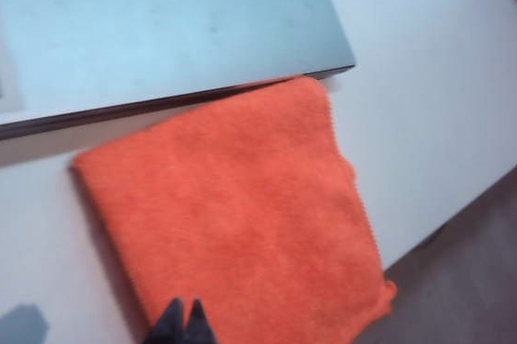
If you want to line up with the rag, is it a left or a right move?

Right.

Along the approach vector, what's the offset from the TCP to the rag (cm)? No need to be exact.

11cm.

